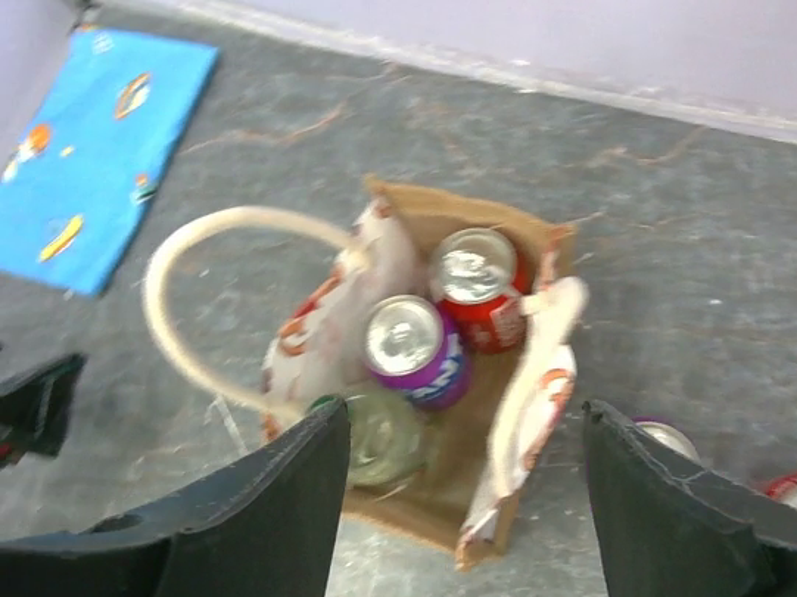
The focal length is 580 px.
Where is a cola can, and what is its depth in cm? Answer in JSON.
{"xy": [479, 273], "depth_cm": 38.1}
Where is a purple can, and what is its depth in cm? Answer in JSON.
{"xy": [414, 350], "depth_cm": 37.4}
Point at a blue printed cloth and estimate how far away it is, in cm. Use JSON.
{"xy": [83, 173], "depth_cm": 58.1}
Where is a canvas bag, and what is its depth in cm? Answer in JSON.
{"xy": [457, 507], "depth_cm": 44.7}
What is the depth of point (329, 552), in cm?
13.2
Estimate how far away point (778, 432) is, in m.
0.434
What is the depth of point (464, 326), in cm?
40.5
